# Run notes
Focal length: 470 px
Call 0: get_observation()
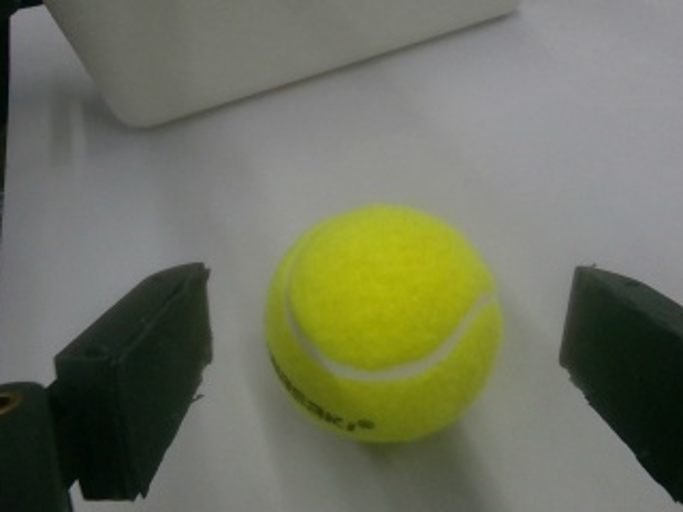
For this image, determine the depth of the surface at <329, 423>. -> 11.7 cm
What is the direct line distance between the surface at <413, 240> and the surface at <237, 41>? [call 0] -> 17.6 cm
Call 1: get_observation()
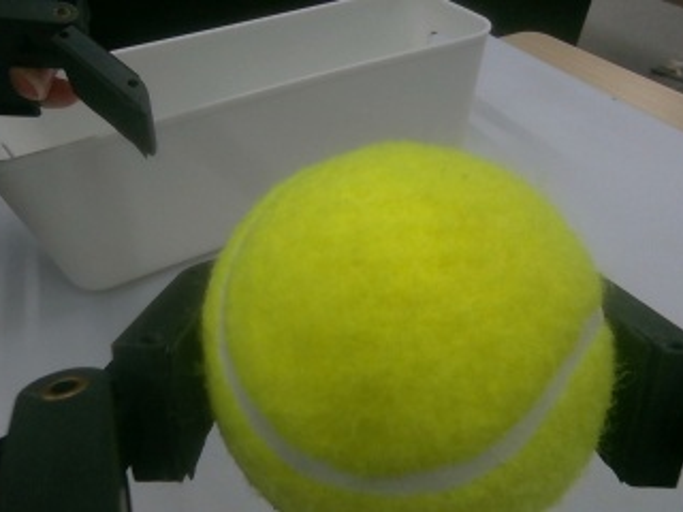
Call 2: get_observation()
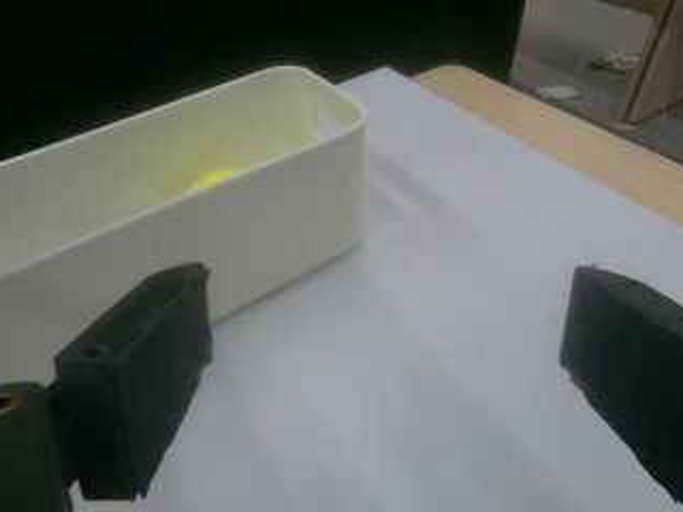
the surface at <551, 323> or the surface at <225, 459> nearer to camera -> the surface at <225, 459>
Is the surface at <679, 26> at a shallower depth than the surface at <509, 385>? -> no
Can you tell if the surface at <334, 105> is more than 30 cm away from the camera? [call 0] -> no
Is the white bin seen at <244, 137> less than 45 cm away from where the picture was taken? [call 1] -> yes
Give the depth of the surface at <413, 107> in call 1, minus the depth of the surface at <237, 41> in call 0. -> 3.7 cm
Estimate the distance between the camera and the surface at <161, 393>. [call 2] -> 7.4 cm
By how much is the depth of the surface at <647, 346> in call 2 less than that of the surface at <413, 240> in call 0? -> 3.8 cm
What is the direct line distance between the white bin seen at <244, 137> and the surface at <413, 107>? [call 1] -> 10.3 cm
